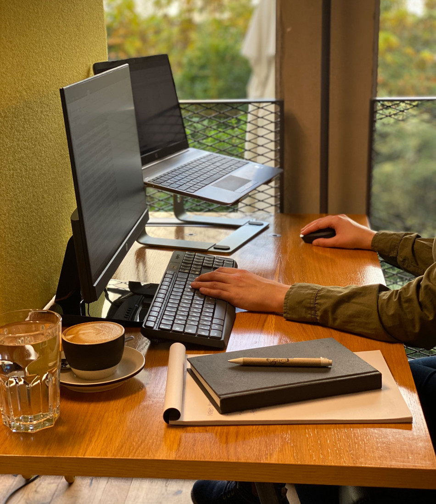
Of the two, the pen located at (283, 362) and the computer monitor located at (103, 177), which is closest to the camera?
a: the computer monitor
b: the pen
b
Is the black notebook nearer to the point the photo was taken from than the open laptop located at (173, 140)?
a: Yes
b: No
a
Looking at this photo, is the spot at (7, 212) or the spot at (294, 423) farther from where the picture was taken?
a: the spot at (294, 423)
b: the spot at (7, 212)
b
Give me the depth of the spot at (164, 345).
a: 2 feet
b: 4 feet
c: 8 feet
b
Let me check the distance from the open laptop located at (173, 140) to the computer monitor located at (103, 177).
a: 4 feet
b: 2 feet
b
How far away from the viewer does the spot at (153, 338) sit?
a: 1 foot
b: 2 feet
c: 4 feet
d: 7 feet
c
